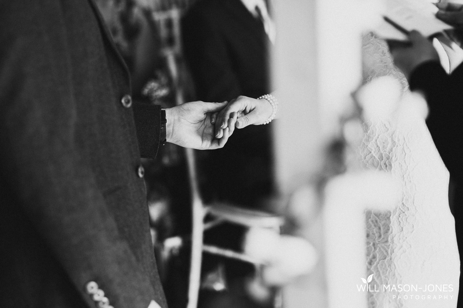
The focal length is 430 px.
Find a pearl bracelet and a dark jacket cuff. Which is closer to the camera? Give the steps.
Pearl bracelet: at (273, 105), depth: about 106.3 cm
Dark jacket cuff: at (147, 128), depth: about 90.9 cm
Depths: 90.9 < 106.3
Closer to the camera: dark jacket cuff
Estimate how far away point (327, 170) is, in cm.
132.8
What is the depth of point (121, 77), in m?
0.748
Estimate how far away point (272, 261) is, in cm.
145.3
